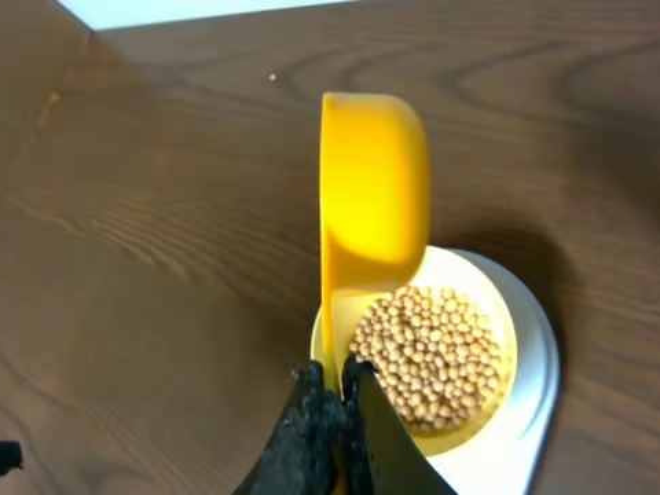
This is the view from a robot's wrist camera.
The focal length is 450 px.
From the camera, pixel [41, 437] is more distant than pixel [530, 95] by 138 millimeters.
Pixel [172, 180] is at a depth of 538 millimeters.
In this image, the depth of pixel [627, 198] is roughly 299 millimeters.
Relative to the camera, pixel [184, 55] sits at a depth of 620 millimeters.
